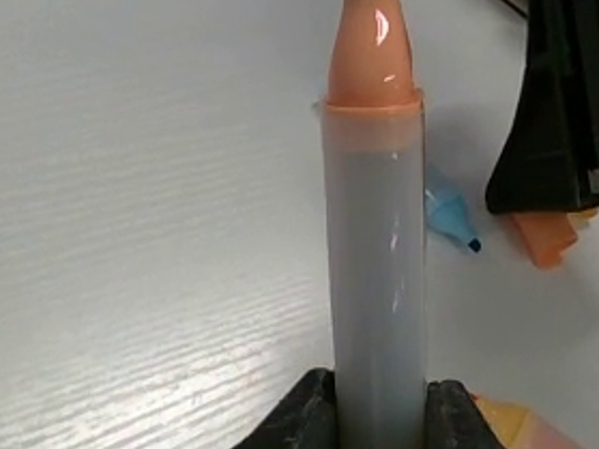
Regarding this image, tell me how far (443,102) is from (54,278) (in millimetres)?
213

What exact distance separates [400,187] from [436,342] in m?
0.239

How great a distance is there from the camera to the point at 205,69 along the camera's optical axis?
0.388 meters

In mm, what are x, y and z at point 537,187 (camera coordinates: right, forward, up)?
(103, 355, 16)

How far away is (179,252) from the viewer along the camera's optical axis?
1.091 feet

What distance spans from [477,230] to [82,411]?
0.631 feet

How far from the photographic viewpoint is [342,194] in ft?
0.382

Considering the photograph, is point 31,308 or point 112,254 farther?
point 112,254

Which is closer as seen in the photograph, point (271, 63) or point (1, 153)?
point (1, 153)

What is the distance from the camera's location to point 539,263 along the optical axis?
38.0cm

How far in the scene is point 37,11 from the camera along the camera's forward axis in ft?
1.237

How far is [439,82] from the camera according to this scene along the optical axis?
434 millimetres

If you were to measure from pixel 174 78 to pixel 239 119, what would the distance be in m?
0.032

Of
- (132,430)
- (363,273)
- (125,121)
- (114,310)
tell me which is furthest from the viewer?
(125,121)

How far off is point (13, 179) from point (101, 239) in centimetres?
3.9

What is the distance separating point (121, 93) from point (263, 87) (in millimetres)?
64

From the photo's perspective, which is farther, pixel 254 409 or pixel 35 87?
pixel 35 87

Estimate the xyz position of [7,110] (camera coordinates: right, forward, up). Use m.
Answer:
(-0.110, 0.345, 0.043)

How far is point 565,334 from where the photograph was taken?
36.7 cm

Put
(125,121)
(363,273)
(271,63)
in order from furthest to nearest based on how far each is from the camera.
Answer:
(271,63)
(125,121)
(363,273)

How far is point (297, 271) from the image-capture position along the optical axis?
0.343m

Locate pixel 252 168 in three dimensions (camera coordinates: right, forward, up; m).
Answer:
(-0.019, 0.365, 0.023)

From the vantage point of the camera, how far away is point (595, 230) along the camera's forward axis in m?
0.410
